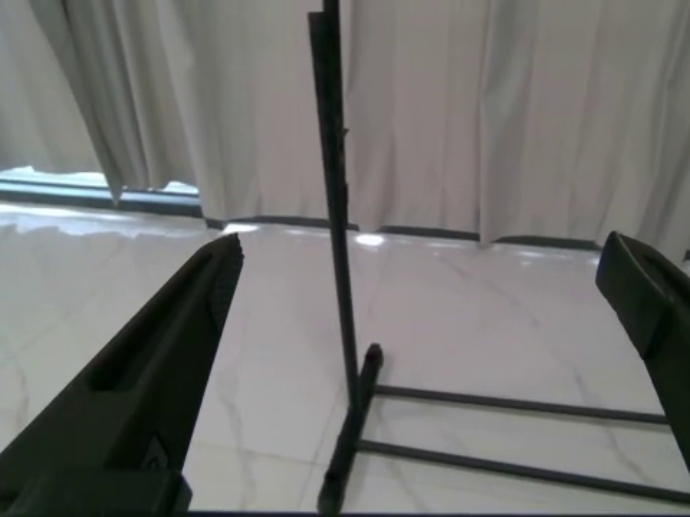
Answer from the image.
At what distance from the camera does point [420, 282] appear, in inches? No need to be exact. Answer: 54
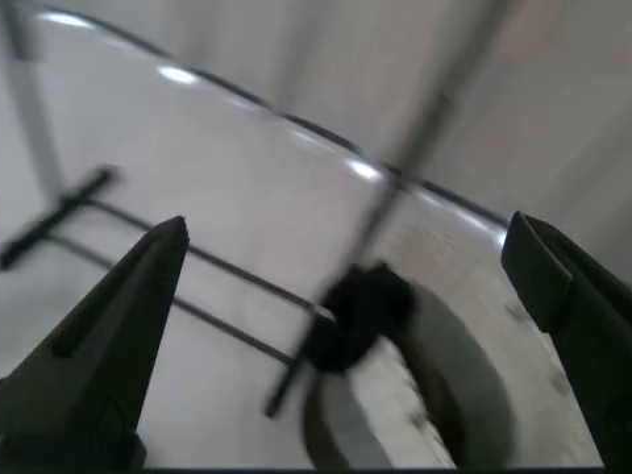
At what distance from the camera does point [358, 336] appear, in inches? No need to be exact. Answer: 25
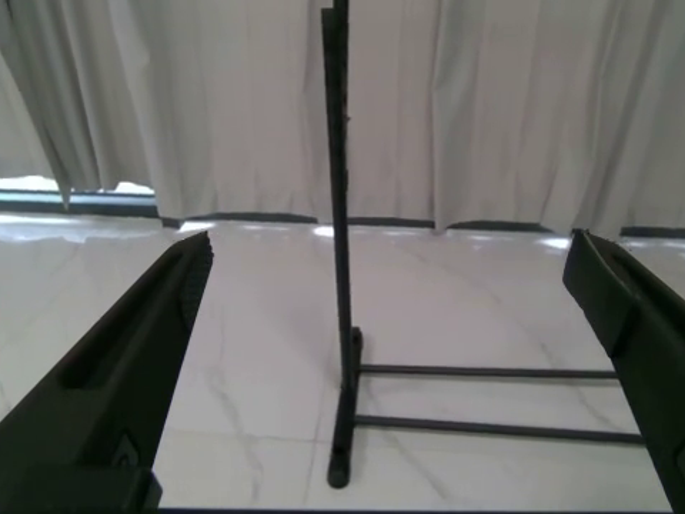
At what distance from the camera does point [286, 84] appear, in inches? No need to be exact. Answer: 57
